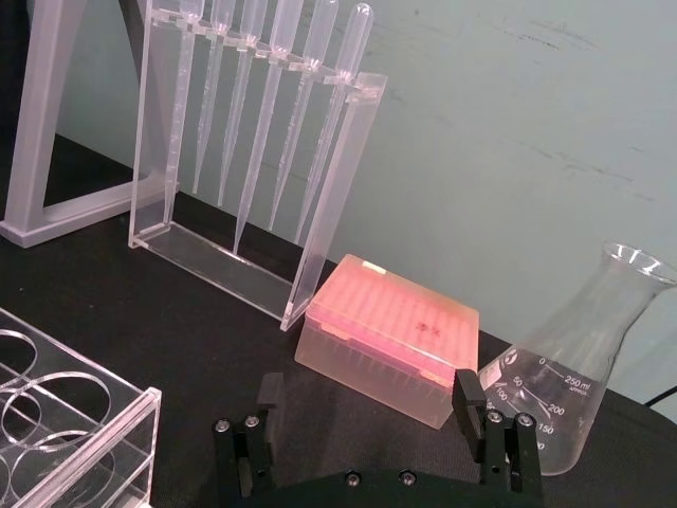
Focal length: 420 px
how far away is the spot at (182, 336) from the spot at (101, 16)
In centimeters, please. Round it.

72 centimeters

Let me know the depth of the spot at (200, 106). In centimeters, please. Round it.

73 centimeters

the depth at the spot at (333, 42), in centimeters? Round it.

62 centimeters

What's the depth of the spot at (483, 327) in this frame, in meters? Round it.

0.71 meters

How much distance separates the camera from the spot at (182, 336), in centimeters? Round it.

28 centimeters

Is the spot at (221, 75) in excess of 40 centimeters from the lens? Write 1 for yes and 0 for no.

1

